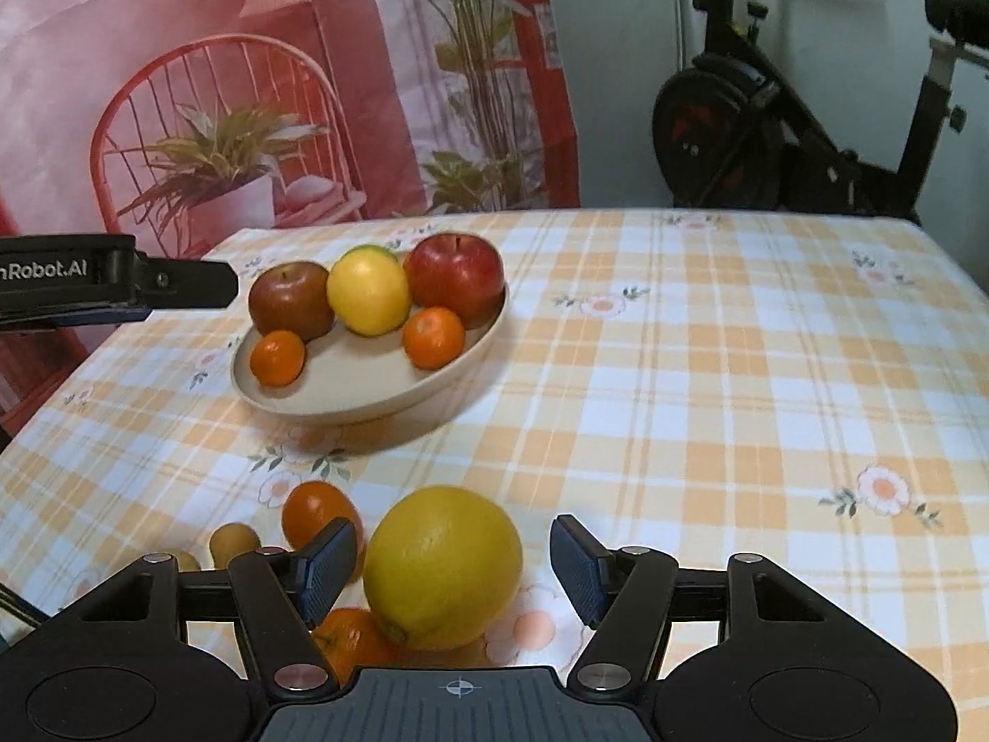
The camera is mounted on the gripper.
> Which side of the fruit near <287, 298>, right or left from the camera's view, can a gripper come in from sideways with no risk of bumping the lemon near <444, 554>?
left
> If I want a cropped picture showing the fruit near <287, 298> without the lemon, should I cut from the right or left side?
right
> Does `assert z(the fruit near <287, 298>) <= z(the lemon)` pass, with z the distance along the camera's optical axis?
no
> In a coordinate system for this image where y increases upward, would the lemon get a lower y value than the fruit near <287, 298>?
yes
